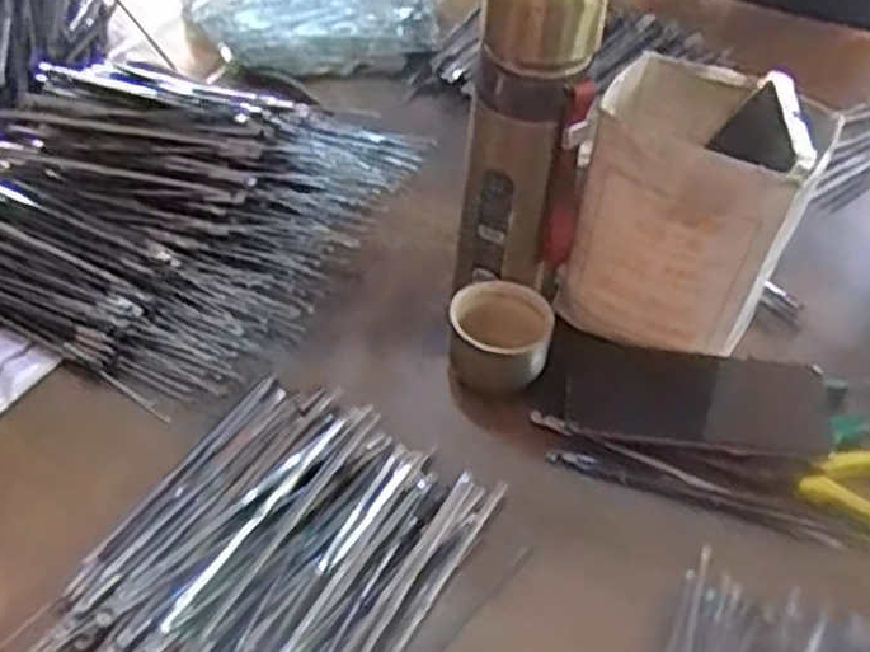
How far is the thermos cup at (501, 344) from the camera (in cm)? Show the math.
Opposite edges: (500, 280), (500, 396)
Physical size ≈ 7.2 cm
Apparent size = 396 − 280 = 116 px
Focal length ≈ 940 px
Depth = focal length × physical size / apparent size = 940 × 7.2 / 116 = 58.3 cm
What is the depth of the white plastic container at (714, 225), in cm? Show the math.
Opposite edges: (729, 69), (668, 350)
Physical size ≈ 17.6 cm
Apparent size = √((729 − 668)² + (350 − 69)²) = 288 px
Depth = focal length × physical size / apparent size = 940 × 17.6 / 288 = 57.4 cm
